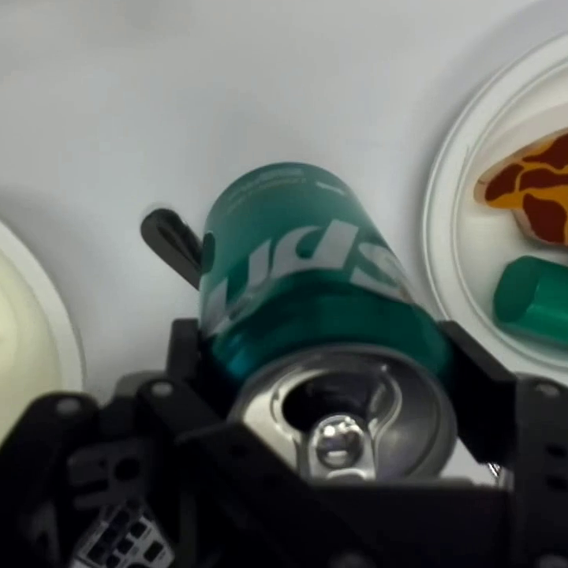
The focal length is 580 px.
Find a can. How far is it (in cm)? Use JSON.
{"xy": [324, 344], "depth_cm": 12.3}
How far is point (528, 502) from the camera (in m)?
0.08
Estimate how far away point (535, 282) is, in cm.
22.3
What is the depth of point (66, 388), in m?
0.19
